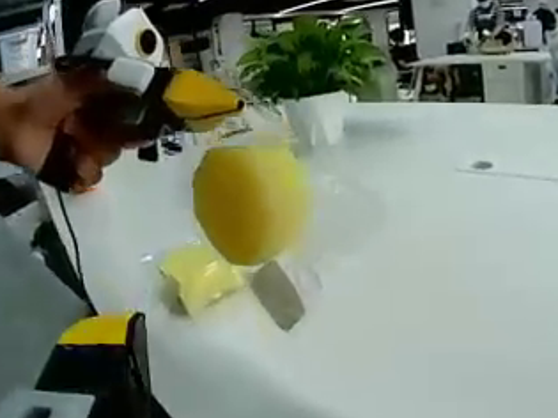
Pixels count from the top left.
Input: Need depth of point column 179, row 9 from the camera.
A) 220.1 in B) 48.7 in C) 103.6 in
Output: A
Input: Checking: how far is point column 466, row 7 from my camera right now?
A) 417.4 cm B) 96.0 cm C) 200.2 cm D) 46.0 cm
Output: A
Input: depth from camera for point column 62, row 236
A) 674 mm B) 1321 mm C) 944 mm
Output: A
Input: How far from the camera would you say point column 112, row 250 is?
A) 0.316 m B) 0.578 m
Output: B
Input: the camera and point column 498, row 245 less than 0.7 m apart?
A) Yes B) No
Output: A
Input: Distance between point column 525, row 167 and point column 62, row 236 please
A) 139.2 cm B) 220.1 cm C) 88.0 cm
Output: C
